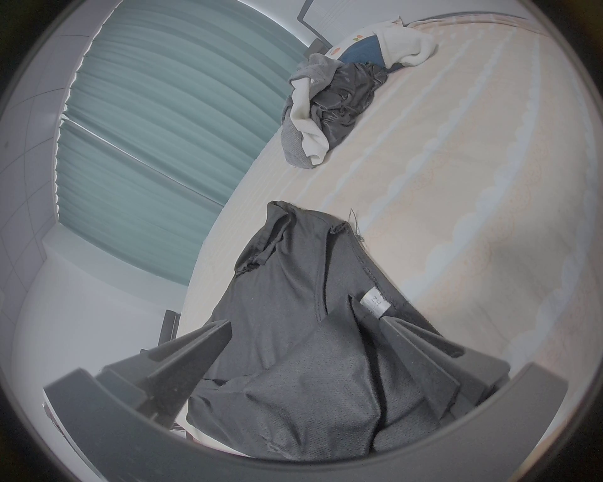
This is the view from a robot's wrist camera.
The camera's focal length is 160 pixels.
Need to know if the surface at (x=444, y=292) is further from the camera than the surface at (x=182, y=313).
Answer: no
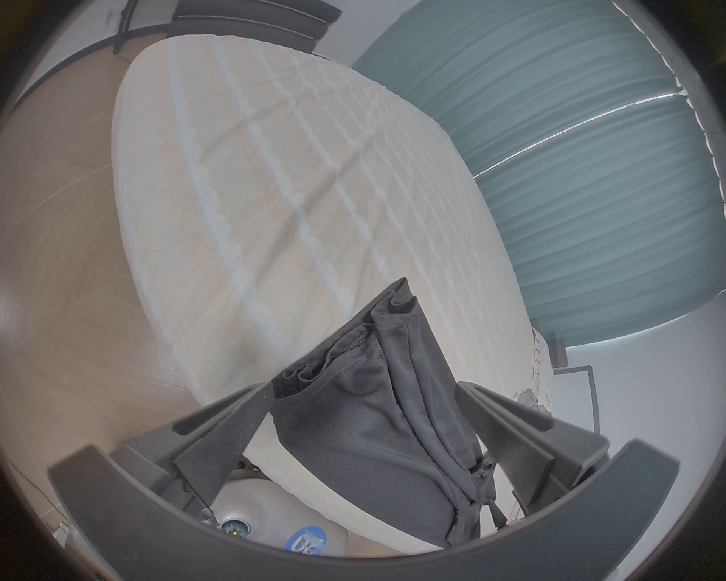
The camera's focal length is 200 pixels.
Need to know if the surface at (x=492, y=372) is further from the camera than the surface at (x=465, y=353).
Answer: yes
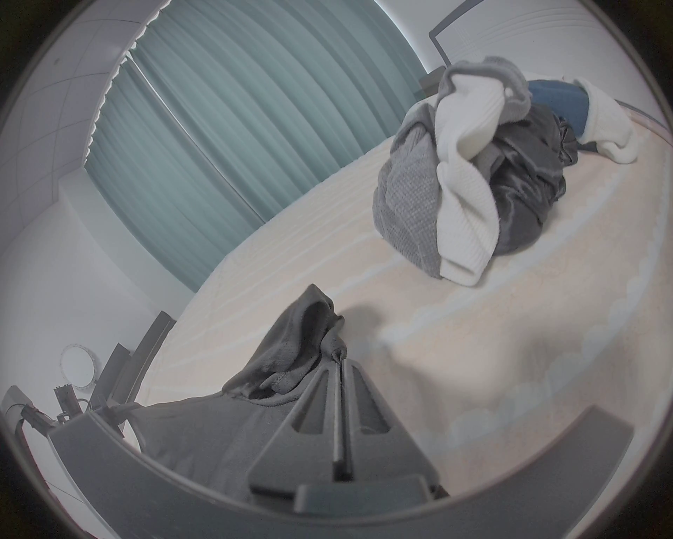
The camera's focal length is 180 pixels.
Need to know if the surface at (x=225, y=251) is further from the camera than the surface at (x=432, y=277).
Answer: yes
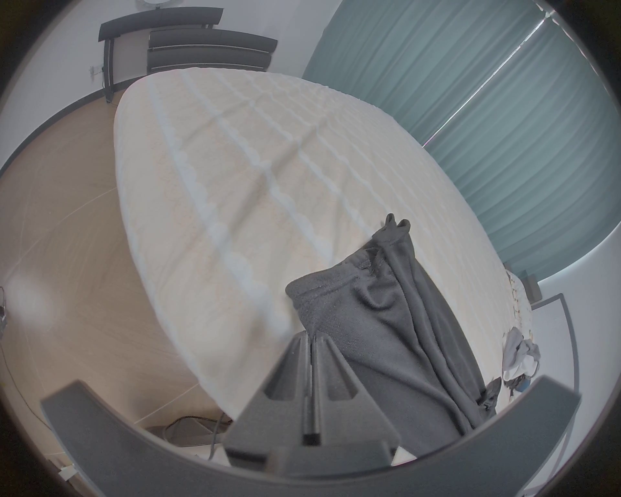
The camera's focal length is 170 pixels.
Need to know if the surface at (x=439, y=148) is further from the camera than the surface at (x=236, y=256).
Answer: yes
